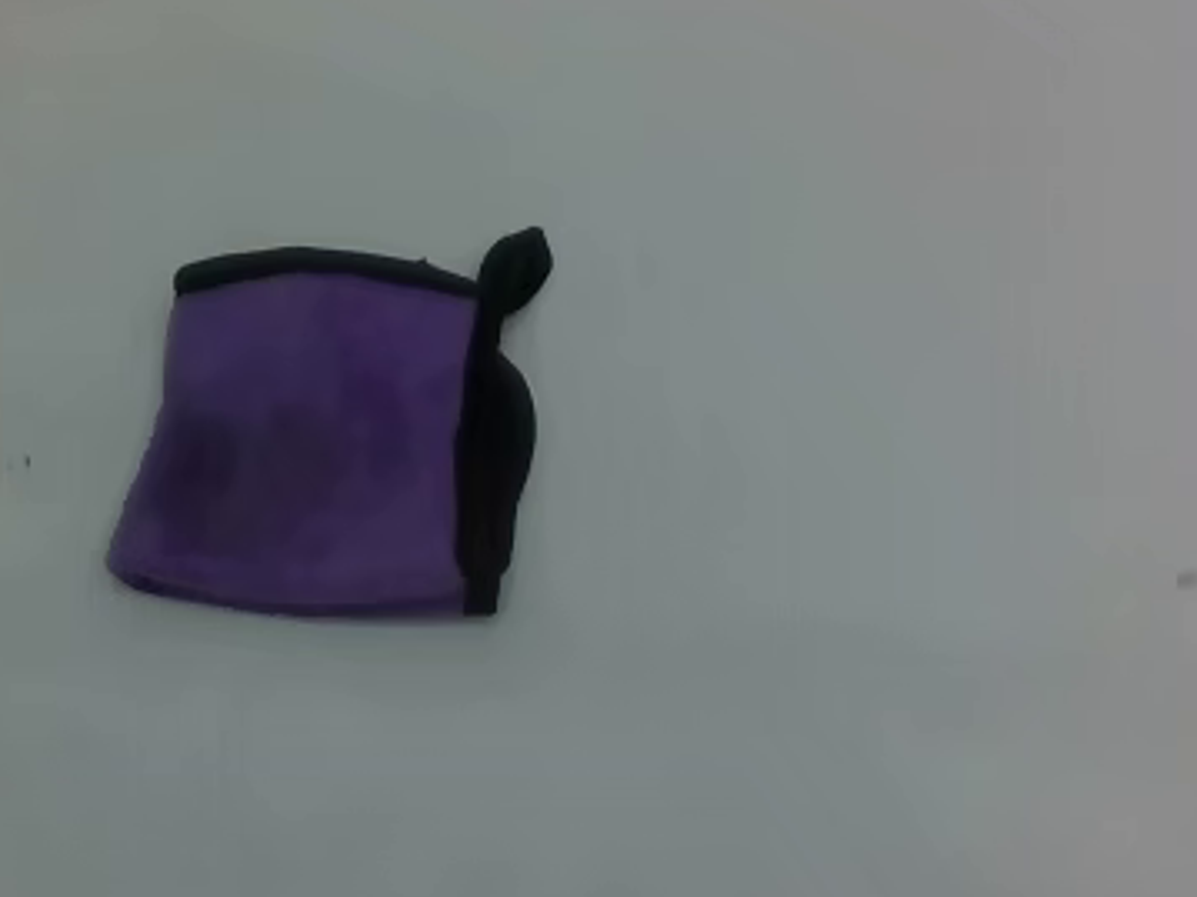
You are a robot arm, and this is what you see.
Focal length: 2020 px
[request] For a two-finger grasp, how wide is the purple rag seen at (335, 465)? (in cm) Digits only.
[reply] 10.8
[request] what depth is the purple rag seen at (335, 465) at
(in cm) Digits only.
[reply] 58.5
